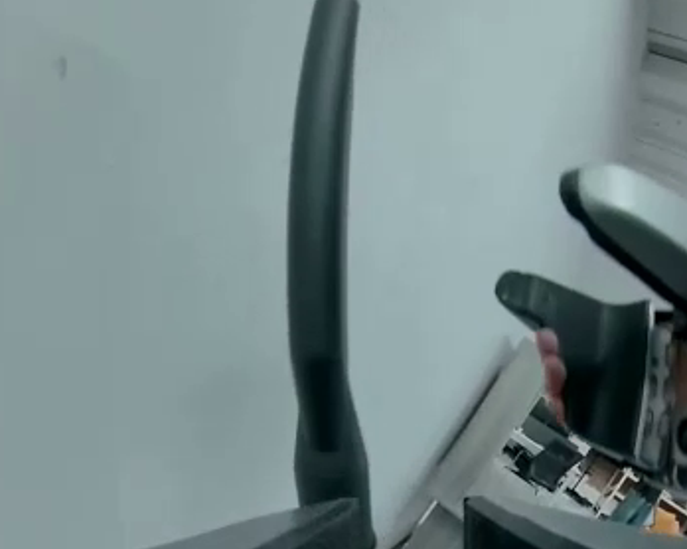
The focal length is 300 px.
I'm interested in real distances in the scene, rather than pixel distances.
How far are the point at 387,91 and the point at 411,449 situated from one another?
2.516 feet

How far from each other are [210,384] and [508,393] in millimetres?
870

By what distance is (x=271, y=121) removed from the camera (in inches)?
8.83

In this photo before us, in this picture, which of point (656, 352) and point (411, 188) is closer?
point (656, 352)

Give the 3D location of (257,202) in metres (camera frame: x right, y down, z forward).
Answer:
(-0.066, -0.056, 0.242)

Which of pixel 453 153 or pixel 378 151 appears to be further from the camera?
pixel 453 153

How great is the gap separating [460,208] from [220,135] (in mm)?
331

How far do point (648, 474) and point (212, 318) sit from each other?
1.063 ft

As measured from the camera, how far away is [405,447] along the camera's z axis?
2.112 feet

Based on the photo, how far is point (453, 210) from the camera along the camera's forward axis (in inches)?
16.17

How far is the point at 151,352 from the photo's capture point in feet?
0.714

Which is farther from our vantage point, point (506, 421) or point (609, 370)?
point (506, 421)

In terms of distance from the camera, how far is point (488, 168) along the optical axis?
0.427m

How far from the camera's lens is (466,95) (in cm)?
33.8

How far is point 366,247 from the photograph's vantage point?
0.334 meters

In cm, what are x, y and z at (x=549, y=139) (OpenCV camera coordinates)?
(40.1, -30.8, 53.0)

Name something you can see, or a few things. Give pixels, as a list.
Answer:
- nozzle [324, 234]

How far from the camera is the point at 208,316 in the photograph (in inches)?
9.60
